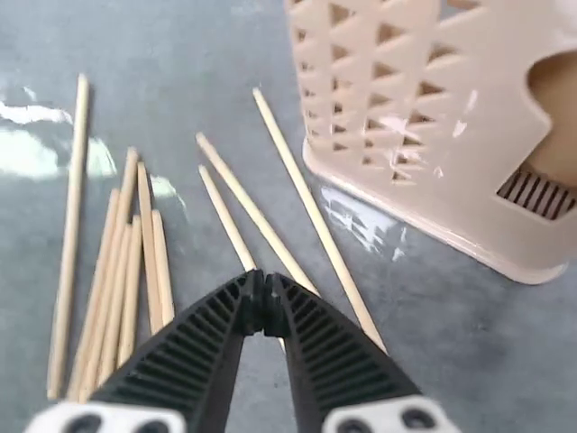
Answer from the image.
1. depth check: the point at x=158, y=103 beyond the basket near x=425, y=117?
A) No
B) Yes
B
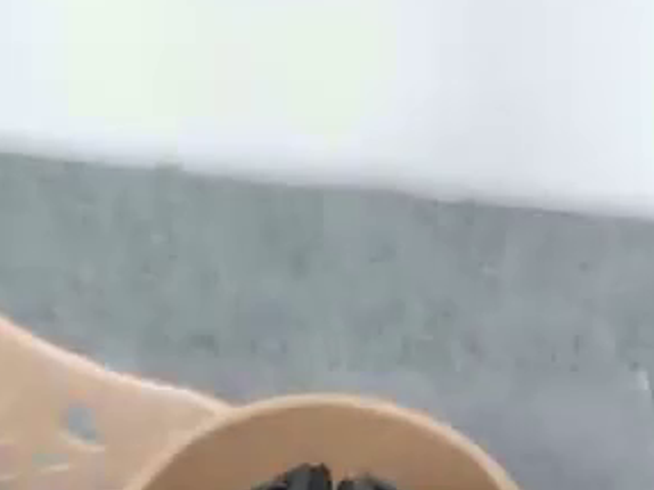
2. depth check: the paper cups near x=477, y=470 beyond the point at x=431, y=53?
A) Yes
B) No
B
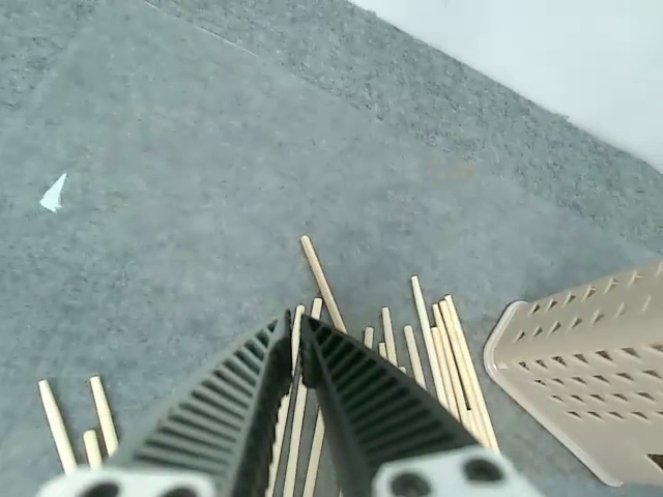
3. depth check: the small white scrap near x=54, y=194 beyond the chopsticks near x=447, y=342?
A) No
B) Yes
A
